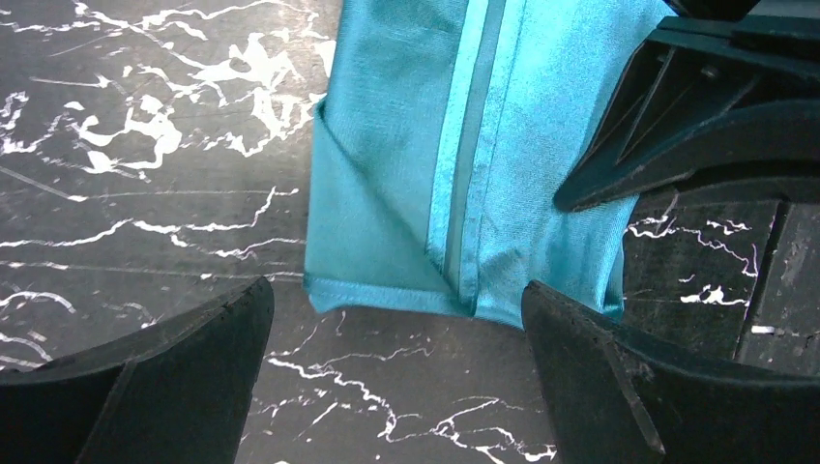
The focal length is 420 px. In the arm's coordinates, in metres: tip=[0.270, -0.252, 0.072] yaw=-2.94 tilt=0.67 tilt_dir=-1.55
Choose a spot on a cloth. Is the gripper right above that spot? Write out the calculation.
Cloth: pixel (459, 111)
Spot straight below the gripper: (386, 262)
Error right in the picture ≈ 0.035 m
Error up in the picture ≈ 0.063 m
Picture right, in the arm's axes = (cos(yaw), sin(yaw)) = (cos(-2.94), sin(-2.94)) = (-0.980, -0.200)
Picture up, in the arm's axes = (-sin(yaw), cos(yaw)) = (0.200, -0.980)
Move = error right × picture right + error up × picture up = 0.035 × (-0.980, -0.200) + 0.063 × (0.200, -0.980) = (-0.022, -0.069) m
Goal = tip + move = (0.270, -0.252) + (-0.022, -0.069) = (0.248, -0.321) m
Length of the move = √((-0.022)² + (-0.069)²) = 0.072 m
Lined up (within 0.02 m)? 0.072 ≥ 0.02, so no
